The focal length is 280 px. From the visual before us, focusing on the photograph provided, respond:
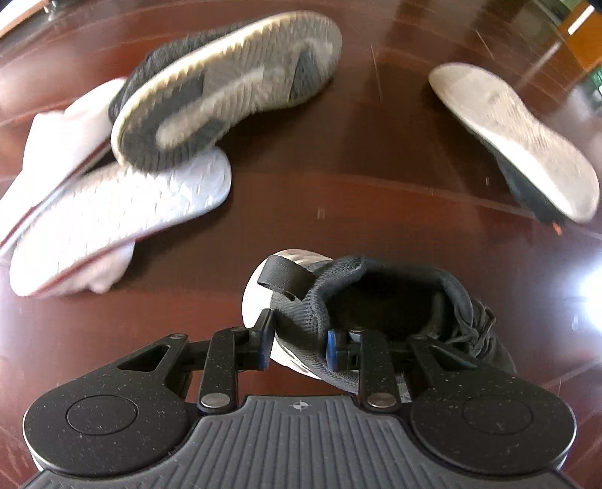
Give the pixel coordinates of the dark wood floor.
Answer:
(338, 169)

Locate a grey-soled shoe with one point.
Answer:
(225, 87)

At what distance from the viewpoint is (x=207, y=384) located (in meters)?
0.065

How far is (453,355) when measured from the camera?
0.080 meters

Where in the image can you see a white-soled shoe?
(516,138)

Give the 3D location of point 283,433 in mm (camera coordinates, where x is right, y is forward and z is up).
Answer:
(-4, 51, -39)

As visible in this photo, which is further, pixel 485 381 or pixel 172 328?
pixel 172 328

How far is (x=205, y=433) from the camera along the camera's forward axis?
0.048 meters

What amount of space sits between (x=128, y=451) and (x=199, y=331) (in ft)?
0.562

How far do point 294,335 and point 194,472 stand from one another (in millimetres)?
96

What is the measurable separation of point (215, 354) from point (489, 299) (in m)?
0.264

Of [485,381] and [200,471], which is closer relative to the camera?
[200,471]

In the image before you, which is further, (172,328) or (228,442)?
(172,328)

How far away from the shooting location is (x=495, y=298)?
0.770 ft

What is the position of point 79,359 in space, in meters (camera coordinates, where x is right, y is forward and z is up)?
(-0.206, 0.181, -0.100)

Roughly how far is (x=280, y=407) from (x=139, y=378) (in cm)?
4.0

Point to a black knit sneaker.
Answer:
(380, 312)

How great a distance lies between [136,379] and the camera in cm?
6.1

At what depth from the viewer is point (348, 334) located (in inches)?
4.16

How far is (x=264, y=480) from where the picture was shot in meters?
0.038

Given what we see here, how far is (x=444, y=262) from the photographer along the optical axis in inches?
9.25
